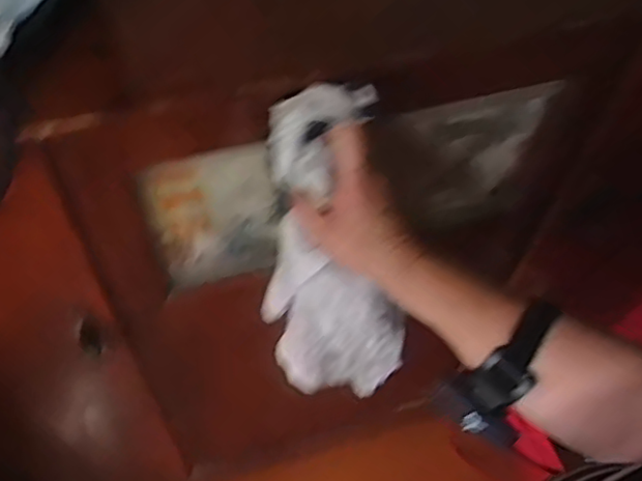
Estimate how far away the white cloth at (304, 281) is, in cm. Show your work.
Opposite edges: (320, 82), (357, 396)
Real size ≈ 27.7 cm
Size in pixels = √((357 − 320)² + (396 − 82)²) = 316 px
Focal length ≈ 680 px
Depth = focal length × real size / size in pixels = 680 × 27.7 / 316 = 59.6 cm
